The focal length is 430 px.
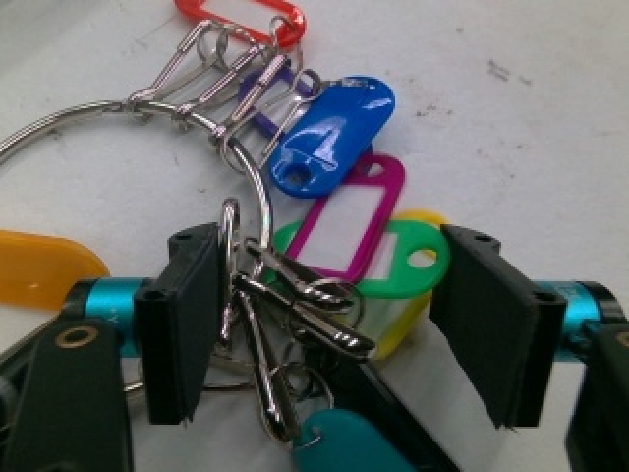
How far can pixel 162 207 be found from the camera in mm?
118

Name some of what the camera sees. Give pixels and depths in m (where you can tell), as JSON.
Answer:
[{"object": "key ring", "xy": [101, 209]}, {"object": "green tag", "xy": [405, 266], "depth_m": 0.089}, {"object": "teal tag", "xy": [346, 443], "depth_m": 0.090}, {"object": "small metal clips", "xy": [284, 303], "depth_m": 0.094}, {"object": "orange tag", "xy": [2, 266], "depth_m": 0.095}]

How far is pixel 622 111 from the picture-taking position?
0.489 feet

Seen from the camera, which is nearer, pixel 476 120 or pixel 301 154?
pixel 301 154

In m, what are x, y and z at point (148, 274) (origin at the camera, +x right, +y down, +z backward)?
(-0.044, 0.010, -0.110)

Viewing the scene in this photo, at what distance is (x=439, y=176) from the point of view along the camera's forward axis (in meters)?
0.132

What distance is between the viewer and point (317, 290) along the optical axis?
92 millimetres

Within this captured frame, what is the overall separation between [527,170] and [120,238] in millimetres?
123

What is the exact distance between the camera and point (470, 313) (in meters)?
0.082

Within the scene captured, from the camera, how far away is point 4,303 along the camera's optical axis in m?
0.102

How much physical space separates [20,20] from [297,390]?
151 millimetres

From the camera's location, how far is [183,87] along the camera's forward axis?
0.441ft

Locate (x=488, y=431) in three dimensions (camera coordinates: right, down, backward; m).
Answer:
(0.042, 0.047, -0.105)

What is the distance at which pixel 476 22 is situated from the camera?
15.8 cm

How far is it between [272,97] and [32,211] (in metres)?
0.077

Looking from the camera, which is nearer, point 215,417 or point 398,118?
point 215,417

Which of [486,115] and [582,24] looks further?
[582,24]

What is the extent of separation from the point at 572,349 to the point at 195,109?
11.0 centimetres
